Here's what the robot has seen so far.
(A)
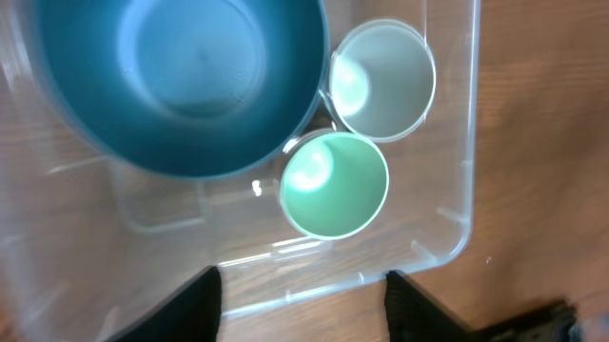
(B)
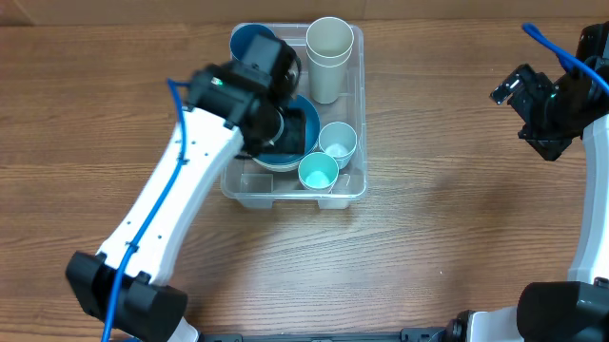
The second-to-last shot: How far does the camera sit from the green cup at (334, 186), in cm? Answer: 30.5
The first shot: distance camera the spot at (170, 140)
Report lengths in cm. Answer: 23.6
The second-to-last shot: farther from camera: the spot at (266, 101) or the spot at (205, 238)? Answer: spot at (205, 238)
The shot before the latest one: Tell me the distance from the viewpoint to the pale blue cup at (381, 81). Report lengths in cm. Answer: 26.8
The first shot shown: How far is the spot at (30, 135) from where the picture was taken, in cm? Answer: 25.2
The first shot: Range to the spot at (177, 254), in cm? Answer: 30.5
